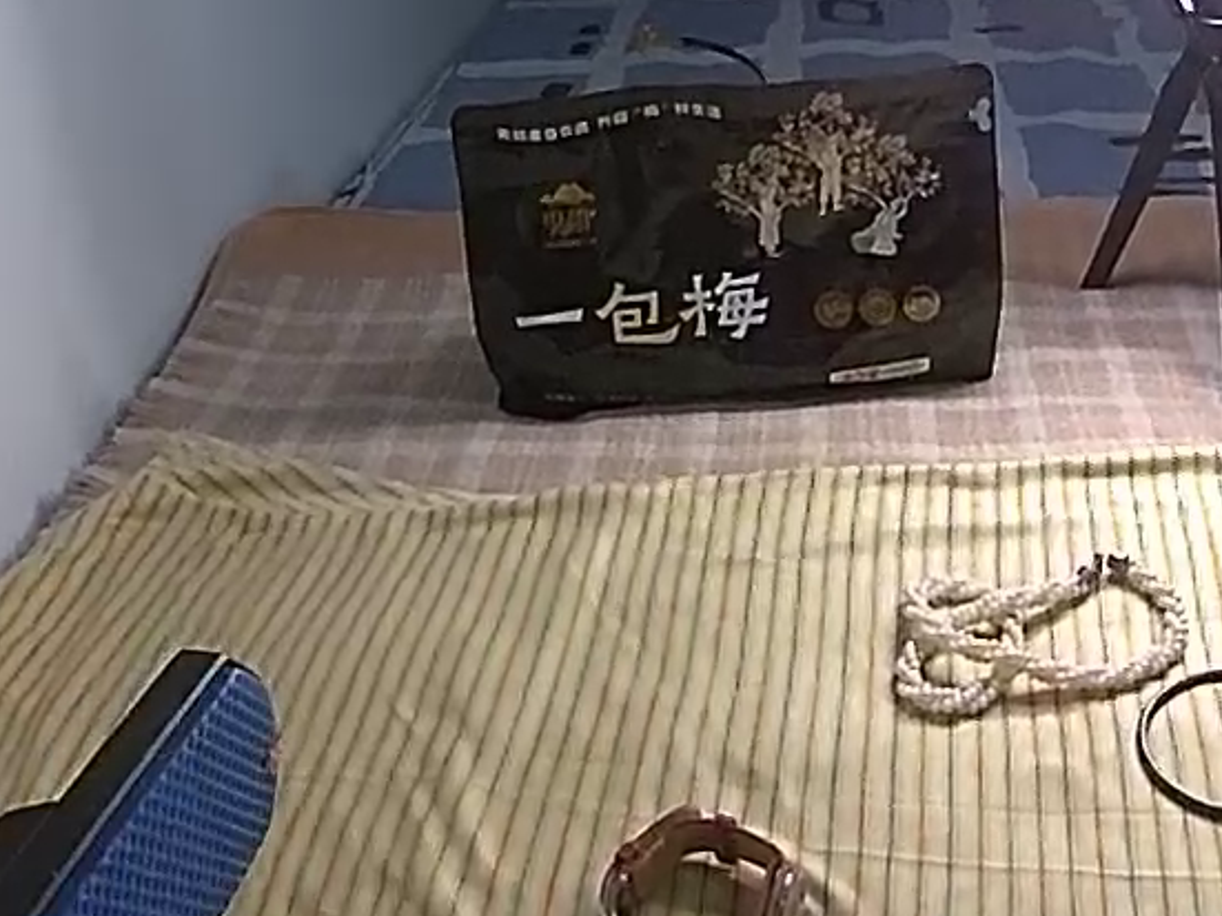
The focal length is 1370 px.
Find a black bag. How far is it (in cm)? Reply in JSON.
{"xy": [673, 238], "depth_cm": 60.1}
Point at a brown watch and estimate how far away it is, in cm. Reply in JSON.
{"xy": [686, 837], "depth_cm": 38.8}
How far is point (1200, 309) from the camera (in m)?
0.694
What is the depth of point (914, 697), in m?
0.455
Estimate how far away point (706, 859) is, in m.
0.395
